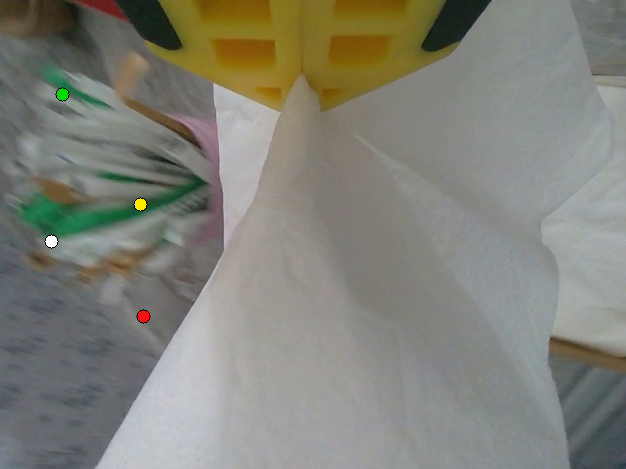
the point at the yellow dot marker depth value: 27.3 centimeters
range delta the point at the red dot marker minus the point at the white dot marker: 29.9 centimeters
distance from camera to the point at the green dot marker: 25.1 centimeters
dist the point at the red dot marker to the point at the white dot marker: 32.8 centimeters
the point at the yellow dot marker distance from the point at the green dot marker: 8.6 centimeters
